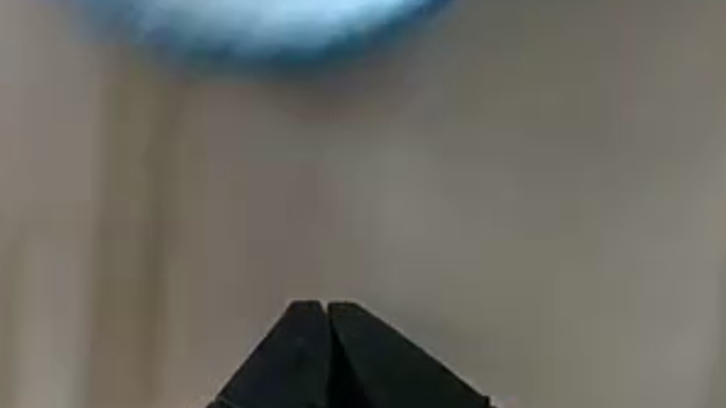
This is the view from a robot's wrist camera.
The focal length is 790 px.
Estimate how far from the lens point 658,169 is. Report lengths in cm.
12.9 centimeters.
Of point 546,321 and point 438,370, which is a longer way from the camera?
Point 546,321.
how far away is point 546,321 from point 160,145
Report lengths in cm.
6.4 centimeters.
How far back from the lens is point 160,145 in cm?
10.7 centimeters.
